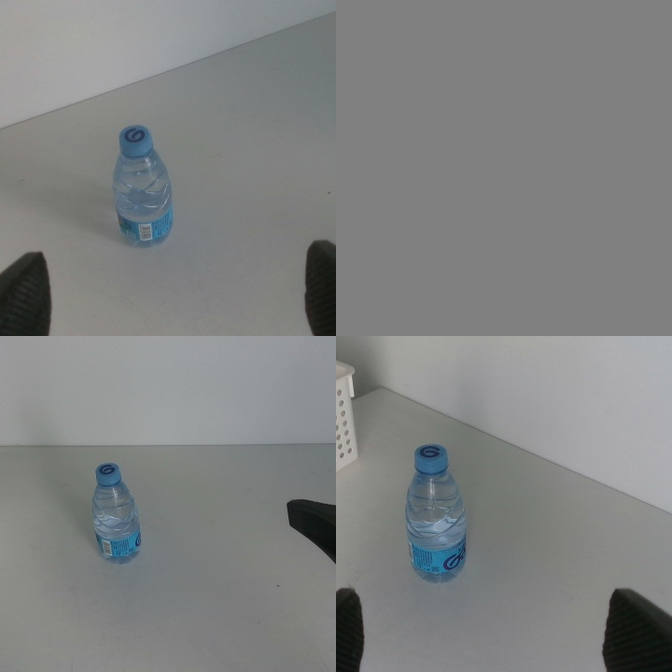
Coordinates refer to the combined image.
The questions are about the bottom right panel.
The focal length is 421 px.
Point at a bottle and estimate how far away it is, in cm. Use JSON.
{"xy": [437, 518], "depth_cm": 42.7}
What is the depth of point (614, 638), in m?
0.111
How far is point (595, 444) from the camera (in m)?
0.607
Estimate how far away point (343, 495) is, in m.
0.631
